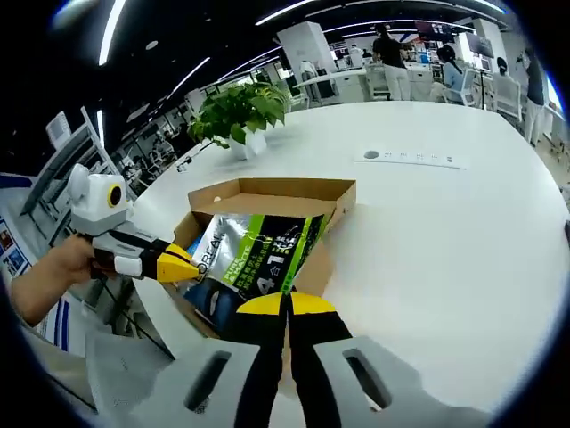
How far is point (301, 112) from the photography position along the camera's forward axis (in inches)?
38.86

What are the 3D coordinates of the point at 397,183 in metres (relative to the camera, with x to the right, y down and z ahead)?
(0.227, -0.056, 0.331)

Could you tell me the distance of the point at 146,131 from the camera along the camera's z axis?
178.66 inches

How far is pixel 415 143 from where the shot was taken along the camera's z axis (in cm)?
40.3

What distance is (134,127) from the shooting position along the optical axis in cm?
421.6

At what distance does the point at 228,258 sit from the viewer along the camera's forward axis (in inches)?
6.96

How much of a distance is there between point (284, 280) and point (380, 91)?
312.5 centimetres

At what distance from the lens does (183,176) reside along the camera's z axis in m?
0.967

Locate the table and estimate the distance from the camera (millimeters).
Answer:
[427,241], 222 millimeters

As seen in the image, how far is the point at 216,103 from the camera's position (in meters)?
0.507

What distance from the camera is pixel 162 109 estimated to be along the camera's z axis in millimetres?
4581

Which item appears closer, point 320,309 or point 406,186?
point 320,309

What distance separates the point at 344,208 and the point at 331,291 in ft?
0.383

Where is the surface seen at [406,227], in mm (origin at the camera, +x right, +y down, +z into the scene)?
(194, 27, 256)

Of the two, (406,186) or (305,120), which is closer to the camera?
(406,186)

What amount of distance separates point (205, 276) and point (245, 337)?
0.140 m

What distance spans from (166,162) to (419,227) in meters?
5.819

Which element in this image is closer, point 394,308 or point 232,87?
point 394,308
